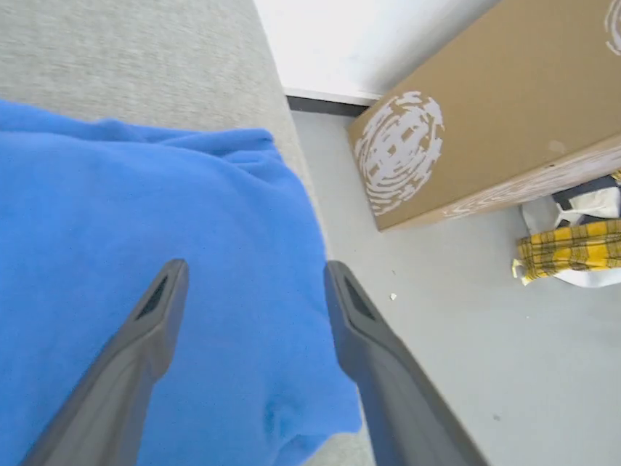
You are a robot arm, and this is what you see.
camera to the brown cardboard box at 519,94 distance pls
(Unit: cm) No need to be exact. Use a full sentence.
From where the picture was taken, the brown cardboard box at 519,94 is about 54 cm away.
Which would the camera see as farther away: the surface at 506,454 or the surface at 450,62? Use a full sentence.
Measured from the camera, the farther of the surface at 506,454 and the surface at 450,62 is the surface at 506,454.
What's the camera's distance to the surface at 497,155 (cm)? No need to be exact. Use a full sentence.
The z-distance from the camera to the surface at 497,155 is 57 cm.
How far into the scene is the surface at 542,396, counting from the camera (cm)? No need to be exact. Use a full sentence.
The image puts the surface at 542,396 at a depth of 90 cm.
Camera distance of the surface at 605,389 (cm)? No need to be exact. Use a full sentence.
The distance between the lens and the surface at 605,389 is 105 cm.
